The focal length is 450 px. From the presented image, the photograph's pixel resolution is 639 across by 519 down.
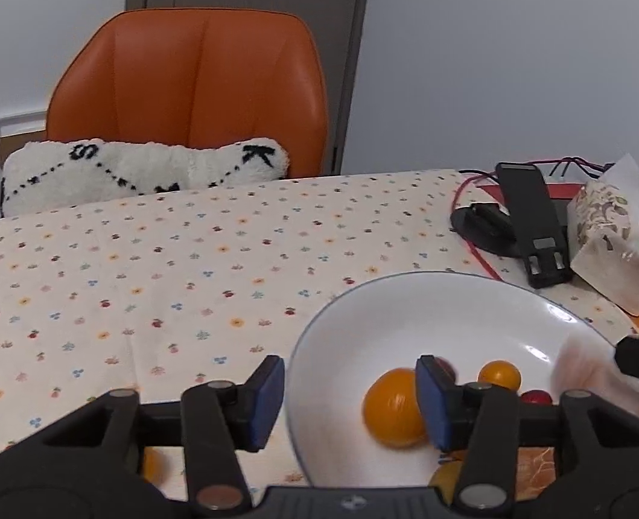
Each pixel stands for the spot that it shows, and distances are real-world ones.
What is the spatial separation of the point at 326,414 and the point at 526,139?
0.99m

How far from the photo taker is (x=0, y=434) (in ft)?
0.61

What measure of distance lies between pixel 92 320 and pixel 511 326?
274 millimetres

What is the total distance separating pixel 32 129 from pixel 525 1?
5.086ft

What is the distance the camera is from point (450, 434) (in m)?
0.10

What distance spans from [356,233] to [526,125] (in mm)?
813

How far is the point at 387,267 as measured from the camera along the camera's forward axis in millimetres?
353

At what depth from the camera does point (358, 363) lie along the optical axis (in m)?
0.24

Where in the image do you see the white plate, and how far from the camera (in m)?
[356,332], 0.252 m

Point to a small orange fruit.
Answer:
(151, 464)

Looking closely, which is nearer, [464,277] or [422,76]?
[464,277]

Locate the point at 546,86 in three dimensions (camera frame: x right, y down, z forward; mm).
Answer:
(524, -406, 897)

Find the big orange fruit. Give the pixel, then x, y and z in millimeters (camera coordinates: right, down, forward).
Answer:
(393,408), at (33, 68, 197)

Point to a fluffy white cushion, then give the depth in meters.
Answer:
[146,172], 0.619 meters

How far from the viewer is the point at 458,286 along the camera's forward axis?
282 millimetres

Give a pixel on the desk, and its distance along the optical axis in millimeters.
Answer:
[55, 279], 299 millimeters

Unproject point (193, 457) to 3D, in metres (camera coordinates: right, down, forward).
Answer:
(-0.023, 0.035, 0.072)

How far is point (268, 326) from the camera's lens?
28.6 centimetres

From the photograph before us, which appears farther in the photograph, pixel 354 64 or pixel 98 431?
pixel 354 64

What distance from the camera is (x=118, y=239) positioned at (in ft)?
1.15

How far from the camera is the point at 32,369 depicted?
227 mm

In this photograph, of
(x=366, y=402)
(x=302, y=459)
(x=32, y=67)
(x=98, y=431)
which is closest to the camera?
(x=98, y=431)
